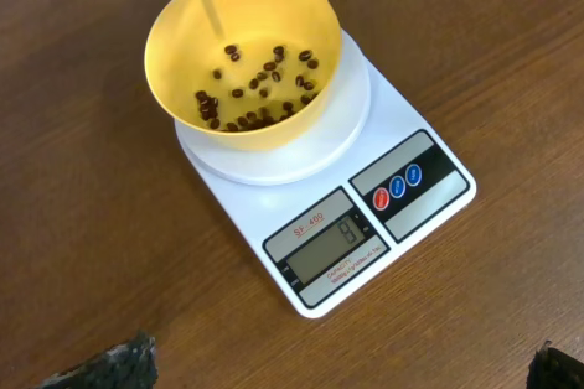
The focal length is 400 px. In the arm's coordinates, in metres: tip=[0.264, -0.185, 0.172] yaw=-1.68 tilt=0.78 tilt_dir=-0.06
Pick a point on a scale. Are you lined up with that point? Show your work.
Scale: pixel (329, 216)
Going straight down, the gripper lands at: (360, 361)
Gap right in the picture ≈ -0.021 m
Gap up in the picture ≈ 0.094 m
Picture right, in the arm's axes = (cos(yaw), sin(yaw)) = (cos(-1.68), sin(-1.68)) = (-0.109, -0.994)
Picture up, in the arm's axes = (-sin(yaw), cos(yaw)) = (0.994, -0.109)
Move = gap right × picture right + gap up × picture up = -0.021 × (-0.109, -0.994) + 0.094 × (0.994, -0.109) = (0.096, 0.011) m
Goal = tip + move = (0.264, -0.185) + (0.096, 0.011) = (0.360, -0.174) m
Distance to move = √(0.096² + 0.011²) = 0.097 m
Lined up (within 0.02 m)? 0.097 ≥ 0.02, so no
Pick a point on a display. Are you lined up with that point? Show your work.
Display: pixel (340, 237)
Going straight down, the gripper lands at: (360, 361)
Gap right in the picture ≈ -0.014 m
Gap up in the picture ≈ 0.080 m
Picture right, in the arm's axes = (cos(yaw), sin(yaw)) = (cos(-1.68), sin(-1.68)) = (-0.109, -0.994)
Picture up, in the arm's axes = (-sin(yaw), cos(yaw)) = (0.994, -0.109)
Move = gap right × picture right + gap up × picture up = -0.014 × (-0.109, -0.994) + 0.080 × (0.994, -0.109) = (0.081, 0.005) m
Goal = tip + move = (0.264, -0.185) + (0.081, 0.005) = (0.345, -0.180) m
Distance to move = √(0.081² + 0.005²) = 0.081 m
Lined up (within 0.02 m)? 0.081 ≥ 0.02, so no
